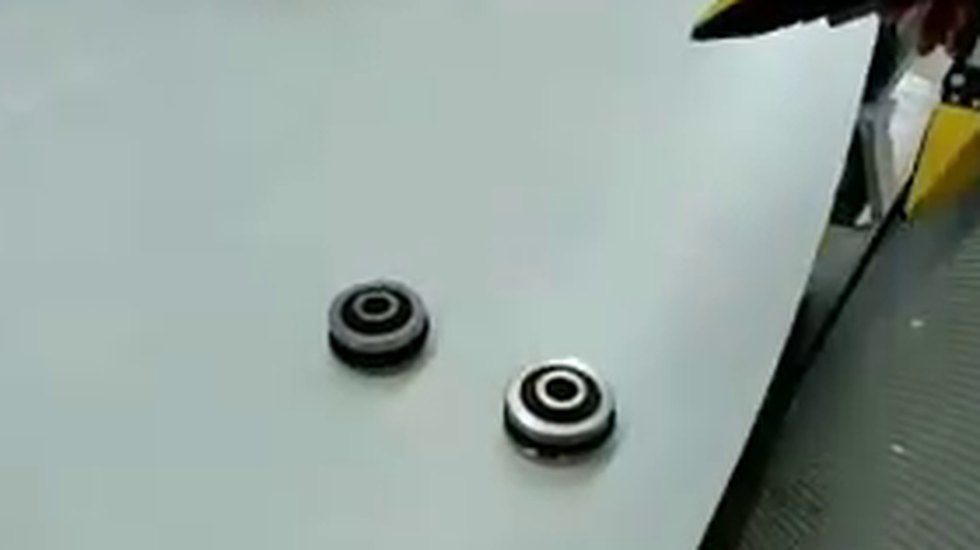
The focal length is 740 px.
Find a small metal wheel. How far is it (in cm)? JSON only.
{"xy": [379, 327], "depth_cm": 30.6}
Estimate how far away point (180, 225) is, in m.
0.396
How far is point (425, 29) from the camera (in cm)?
64.7
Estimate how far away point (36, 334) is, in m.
0.320
